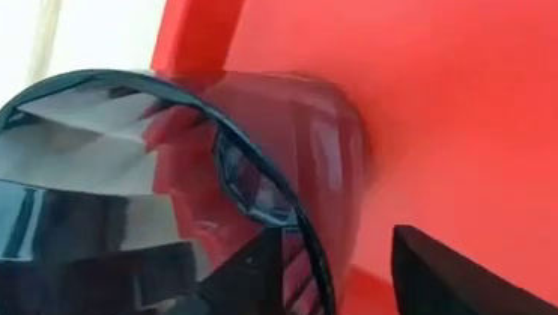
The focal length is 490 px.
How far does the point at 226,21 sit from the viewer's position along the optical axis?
0.198 meters

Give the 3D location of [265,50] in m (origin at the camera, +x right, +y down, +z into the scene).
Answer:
(-0.005, -0.044, 0.202)

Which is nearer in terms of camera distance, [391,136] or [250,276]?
[250,276]

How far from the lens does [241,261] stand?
0.277 ft

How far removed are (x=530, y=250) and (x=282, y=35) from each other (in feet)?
0.427

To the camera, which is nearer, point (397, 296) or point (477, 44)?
point (397, 296)

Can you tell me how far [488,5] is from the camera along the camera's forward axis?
170mm

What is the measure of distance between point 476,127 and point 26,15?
0.705 ft

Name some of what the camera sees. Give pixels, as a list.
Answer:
- cup (152, 237)

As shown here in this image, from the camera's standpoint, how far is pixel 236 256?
0.287ft

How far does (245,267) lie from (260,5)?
0.459ft

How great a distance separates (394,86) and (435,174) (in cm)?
3.9

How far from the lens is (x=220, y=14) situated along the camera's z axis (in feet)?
0.639

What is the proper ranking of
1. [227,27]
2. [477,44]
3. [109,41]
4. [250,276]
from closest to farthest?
[250,276], [477,44], [227,27], [109,41]

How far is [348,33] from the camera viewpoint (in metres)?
0.189

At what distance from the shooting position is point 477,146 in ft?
0.606

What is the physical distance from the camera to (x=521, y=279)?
0.190 m

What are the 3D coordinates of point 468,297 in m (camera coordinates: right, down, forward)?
(0.027, 0.020, 0.069)
